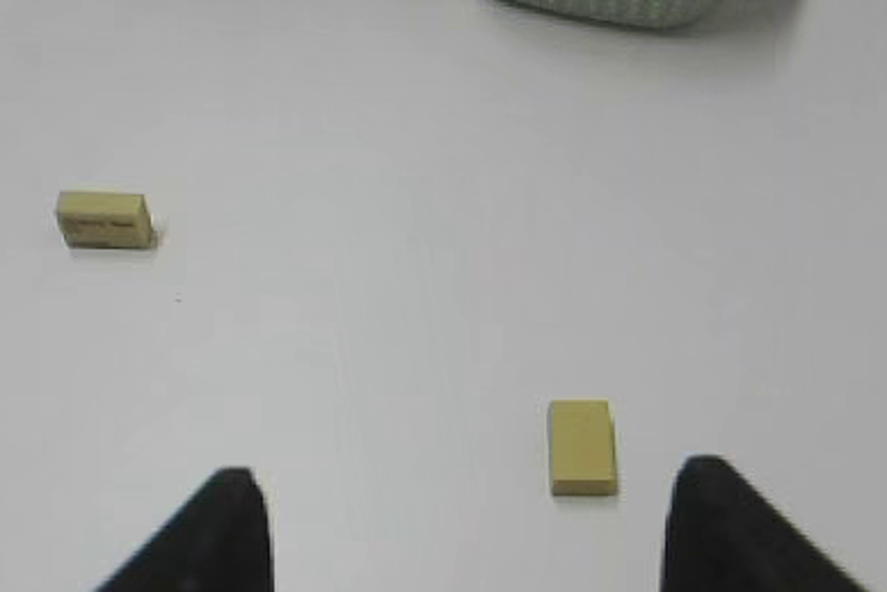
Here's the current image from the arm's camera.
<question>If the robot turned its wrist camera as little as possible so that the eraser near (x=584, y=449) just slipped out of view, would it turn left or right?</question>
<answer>Left.</answer>
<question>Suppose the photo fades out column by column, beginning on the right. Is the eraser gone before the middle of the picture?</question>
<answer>Yes.</answer>
